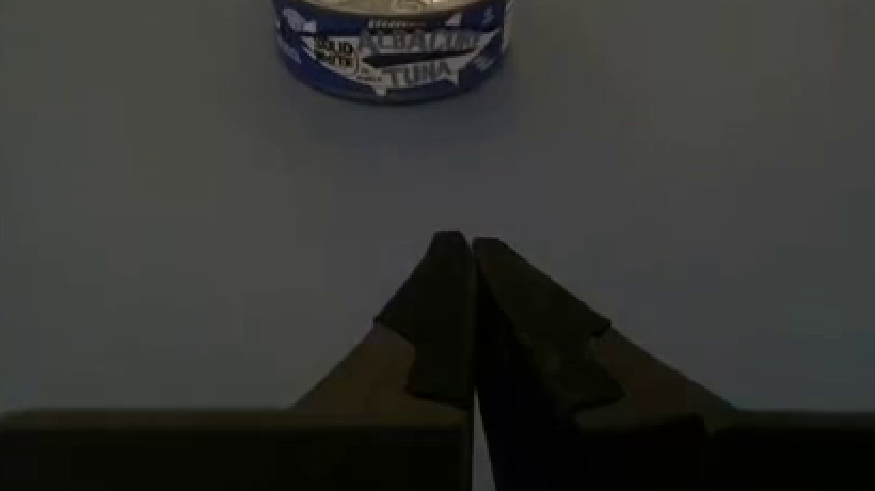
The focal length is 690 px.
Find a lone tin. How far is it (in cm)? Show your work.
Position in the image: (389, 1)
Edges: (274, 5), (508, 5)
Size in the image = 508 − 274 = 234 px
Real size ≈ 7.4 cm
Distance from the camera = focal length × real size / size in the image = 690 × 7.4 / 234 = 21.8 cm
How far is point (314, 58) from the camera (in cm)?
21.9
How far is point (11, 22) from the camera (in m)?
0.259
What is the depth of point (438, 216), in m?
0.185
